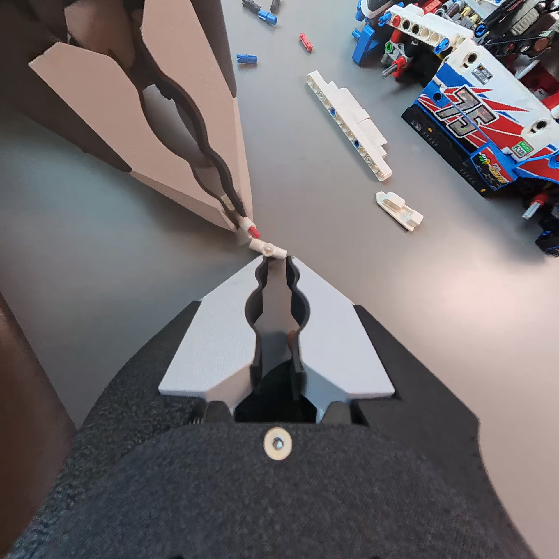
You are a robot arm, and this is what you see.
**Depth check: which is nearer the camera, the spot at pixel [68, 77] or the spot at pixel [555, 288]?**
That's the spot at pixel [68, 77].

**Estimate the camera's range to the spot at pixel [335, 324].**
Close to 85 mm.

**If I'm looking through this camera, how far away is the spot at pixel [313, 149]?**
Roughly 181 mm from the viewpoint.

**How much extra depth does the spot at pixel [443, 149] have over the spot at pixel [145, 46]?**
About 102 mm further away.

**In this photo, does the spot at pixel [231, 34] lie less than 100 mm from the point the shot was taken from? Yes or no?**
No

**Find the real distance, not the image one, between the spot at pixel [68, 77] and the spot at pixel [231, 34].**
My estimate is 164 mm.

